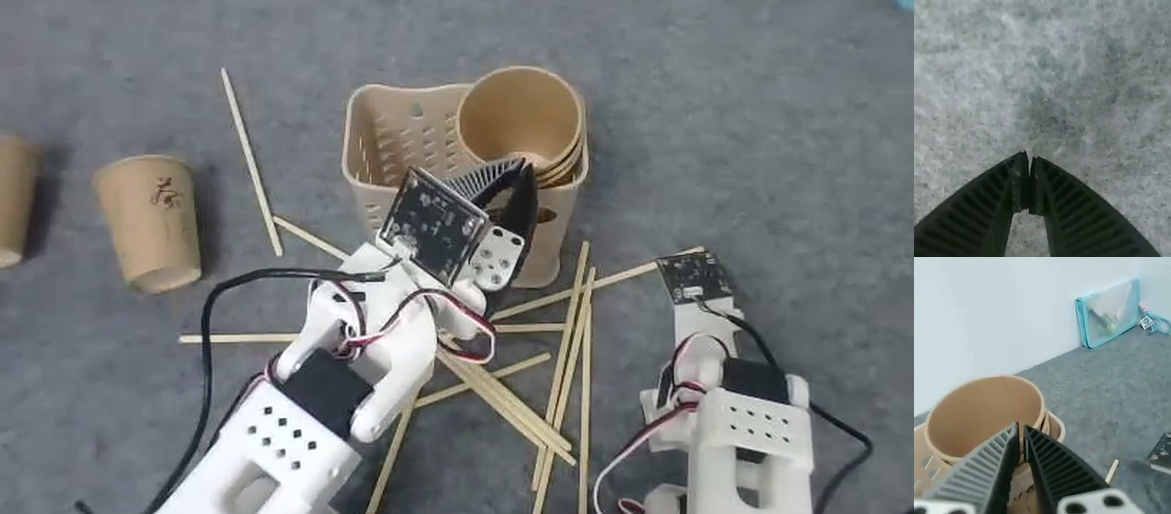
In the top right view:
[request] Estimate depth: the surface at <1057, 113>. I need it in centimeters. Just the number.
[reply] 12.4
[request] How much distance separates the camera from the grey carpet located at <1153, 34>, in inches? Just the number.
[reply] 4.4
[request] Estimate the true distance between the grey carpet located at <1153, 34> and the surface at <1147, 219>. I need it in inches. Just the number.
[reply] 2.8
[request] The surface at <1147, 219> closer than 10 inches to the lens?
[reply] yes
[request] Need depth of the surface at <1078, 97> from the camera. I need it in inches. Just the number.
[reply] 4.8
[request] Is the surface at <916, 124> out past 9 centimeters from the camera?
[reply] yes
